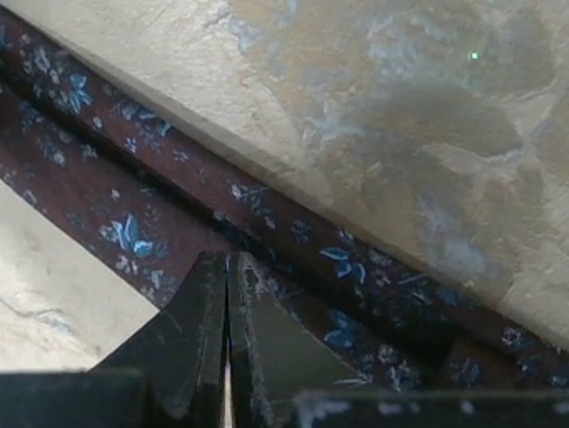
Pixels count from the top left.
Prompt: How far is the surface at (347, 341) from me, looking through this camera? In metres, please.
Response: 0.156 m

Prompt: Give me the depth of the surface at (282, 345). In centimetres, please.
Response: 9.2 cm

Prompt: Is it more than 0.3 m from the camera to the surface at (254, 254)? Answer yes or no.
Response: no

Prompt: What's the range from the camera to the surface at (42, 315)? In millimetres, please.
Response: 235 mm

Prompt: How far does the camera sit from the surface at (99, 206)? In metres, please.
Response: 0.186 m

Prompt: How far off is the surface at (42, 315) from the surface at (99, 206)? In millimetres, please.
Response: 72 mm

